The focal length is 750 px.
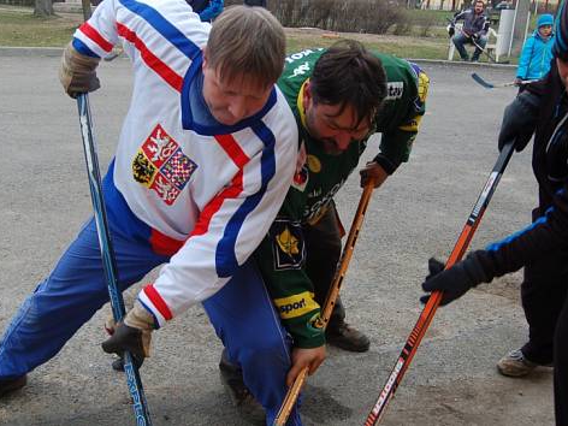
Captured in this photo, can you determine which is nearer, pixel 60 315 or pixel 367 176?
pixel 60 315

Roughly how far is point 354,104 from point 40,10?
58.2 feet

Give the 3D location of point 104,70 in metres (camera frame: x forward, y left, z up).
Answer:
(10.47, 2.48, 1.97)

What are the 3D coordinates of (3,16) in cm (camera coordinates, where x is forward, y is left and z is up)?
(1835, 674, 473)

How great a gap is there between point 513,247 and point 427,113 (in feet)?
22.6

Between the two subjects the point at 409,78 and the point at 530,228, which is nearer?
the point at 530,228

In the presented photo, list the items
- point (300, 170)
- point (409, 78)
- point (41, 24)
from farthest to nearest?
point (41, 24) → point (409, 78) → point (300, 170)

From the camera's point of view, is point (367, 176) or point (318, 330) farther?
point (367, 176)

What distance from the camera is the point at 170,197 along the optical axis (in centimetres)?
245

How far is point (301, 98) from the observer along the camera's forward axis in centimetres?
247

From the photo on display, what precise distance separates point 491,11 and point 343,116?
29.2 metres

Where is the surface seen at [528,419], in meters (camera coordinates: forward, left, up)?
(3.02, -1.00, -0.84)

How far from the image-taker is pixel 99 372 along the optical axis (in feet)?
10.3

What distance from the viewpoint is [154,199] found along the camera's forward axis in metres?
2.51

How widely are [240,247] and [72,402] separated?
115 cm

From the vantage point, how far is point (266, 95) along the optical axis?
2.13 meters

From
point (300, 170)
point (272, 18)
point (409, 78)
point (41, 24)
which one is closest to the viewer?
point (272, 18)

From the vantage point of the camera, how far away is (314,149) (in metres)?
2.54

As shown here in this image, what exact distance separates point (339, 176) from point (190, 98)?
2.30 ft

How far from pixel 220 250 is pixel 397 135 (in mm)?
1256

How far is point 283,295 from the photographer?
2.53 meters

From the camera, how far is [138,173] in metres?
2.51

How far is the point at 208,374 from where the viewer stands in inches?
125
